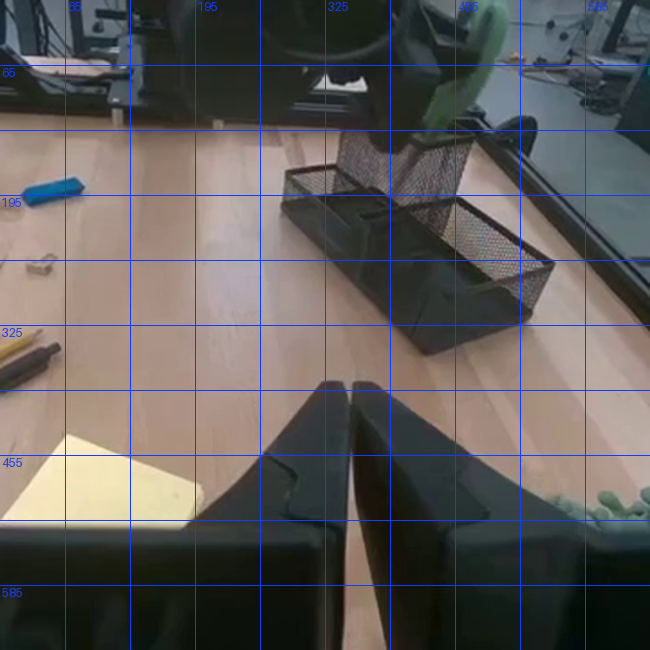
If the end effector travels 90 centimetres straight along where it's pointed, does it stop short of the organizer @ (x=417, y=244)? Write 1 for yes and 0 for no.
0
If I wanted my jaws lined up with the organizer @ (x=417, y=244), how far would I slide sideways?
Right by 9.2 centimetres.
